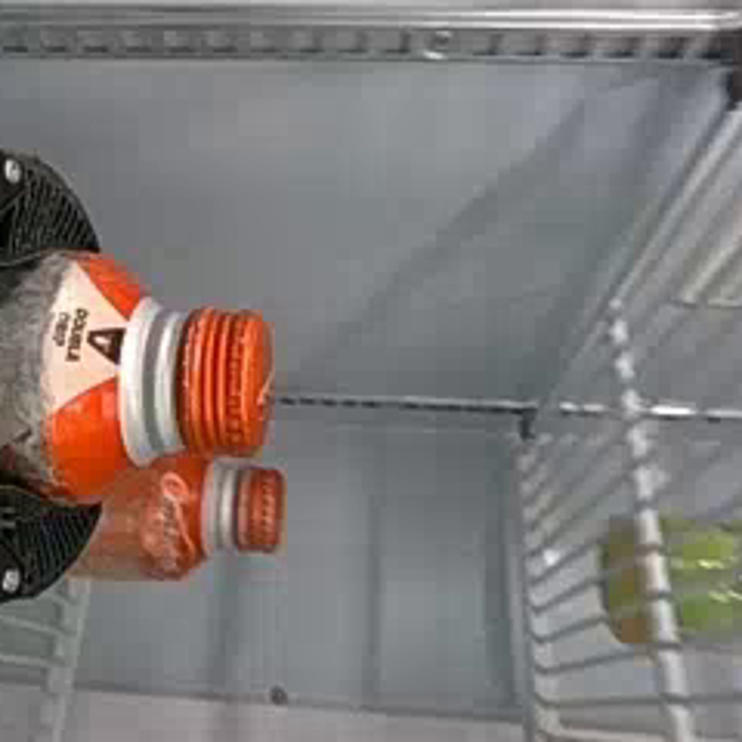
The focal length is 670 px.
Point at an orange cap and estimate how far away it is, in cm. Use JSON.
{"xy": [224, 384], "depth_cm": 16.3}
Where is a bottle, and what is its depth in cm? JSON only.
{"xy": [23, 378], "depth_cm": 14.9}
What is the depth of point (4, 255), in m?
0.148
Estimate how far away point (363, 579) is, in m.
0.438
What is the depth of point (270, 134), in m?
0.250
